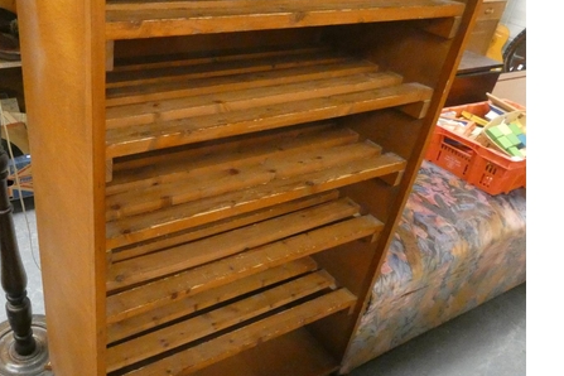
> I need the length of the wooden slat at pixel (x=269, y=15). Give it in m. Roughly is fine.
0.7 metres.
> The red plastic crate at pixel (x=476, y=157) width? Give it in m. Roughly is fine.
0.4 metres.
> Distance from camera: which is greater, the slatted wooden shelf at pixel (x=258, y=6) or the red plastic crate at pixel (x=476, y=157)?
The red plastic crate.
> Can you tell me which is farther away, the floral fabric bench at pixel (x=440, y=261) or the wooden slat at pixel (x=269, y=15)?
The floral fabric bench.
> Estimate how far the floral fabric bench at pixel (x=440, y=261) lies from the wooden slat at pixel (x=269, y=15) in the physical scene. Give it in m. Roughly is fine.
1.1 metres.
